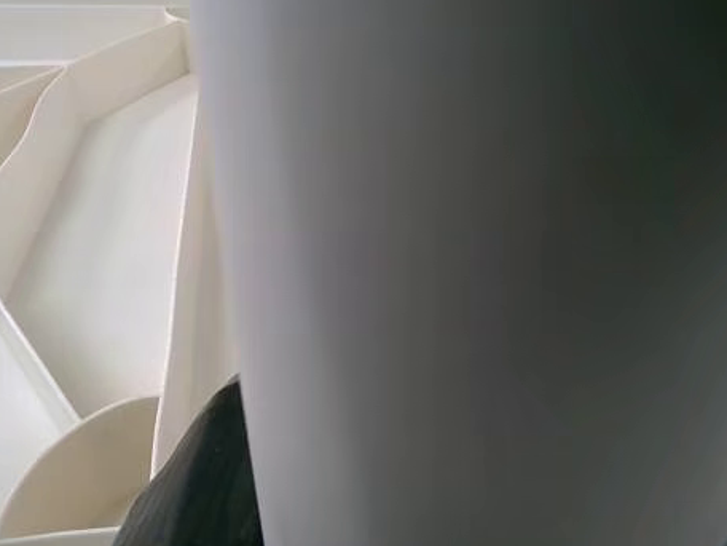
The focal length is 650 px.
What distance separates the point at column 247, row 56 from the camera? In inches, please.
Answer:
Roughly 1.9 inches from the viewpoint.
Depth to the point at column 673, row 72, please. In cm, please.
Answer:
It's about 4.2 centimeters away.
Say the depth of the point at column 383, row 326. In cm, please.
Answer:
The camera is 5.1 centimeters from the point at column 383, row 326.
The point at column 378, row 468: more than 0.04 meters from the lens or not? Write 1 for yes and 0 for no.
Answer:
1
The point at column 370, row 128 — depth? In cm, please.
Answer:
Roughly 4.6 centimeters from the viewpoint.
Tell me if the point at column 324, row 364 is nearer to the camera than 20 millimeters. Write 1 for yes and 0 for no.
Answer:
0
